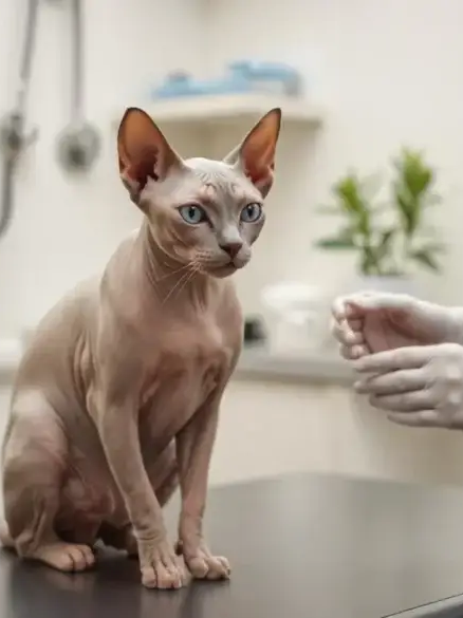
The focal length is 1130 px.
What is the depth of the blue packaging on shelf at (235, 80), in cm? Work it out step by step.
Endpoints: (153, 88), (302, 84)
Actual size ≈ 33.1 cm
Apparent size = √((302 - 153)² + (88 - 84)²) = 149 px
Depth = focal length × actual size / apparent size = 1130 × 33.1 / 149 = 251.0 cm
